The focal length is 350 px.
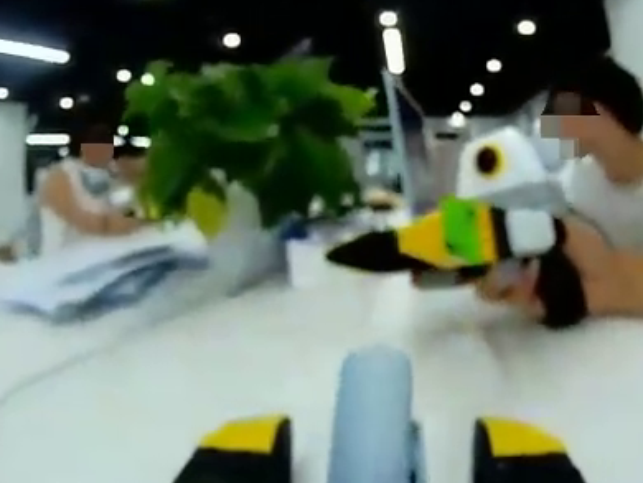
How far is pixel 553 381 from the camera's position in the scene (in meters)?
0.15

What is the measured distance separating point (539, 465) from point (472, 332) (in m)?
0.17

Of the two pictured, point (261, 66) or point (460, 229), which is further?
point (261, 66)

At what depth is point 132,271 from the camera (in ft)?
1.17

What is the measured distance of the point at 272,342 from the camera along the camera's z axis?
23.8cm

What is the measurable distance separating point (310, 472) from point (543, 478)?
88mm

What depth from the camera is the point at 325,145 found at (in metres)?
0.35

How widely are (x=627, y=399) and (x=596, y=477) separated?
0.211 ft

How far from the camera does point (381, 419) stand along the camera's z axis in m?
0.08

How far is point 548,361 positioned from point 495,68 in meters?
5.58

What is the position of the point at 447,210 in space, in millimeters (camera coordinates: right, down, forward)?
(53, -14, 142)

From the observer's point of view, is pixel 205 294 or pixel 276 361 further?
pixel 205 294

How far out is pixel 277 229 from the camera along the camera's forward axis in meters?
0.40

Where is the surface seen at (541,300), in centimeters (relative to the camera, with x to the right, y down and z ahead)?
(14.7, 4.0, 20.1)

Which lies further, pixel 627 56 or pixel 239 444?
pixel 627 56

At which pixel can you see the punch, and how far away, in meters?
(371, 460), 0.072 meters

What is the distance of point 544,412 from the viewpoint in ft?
0.41

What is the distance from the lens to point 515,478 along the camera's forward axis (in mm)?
62

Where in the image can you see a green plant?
[256, 147]
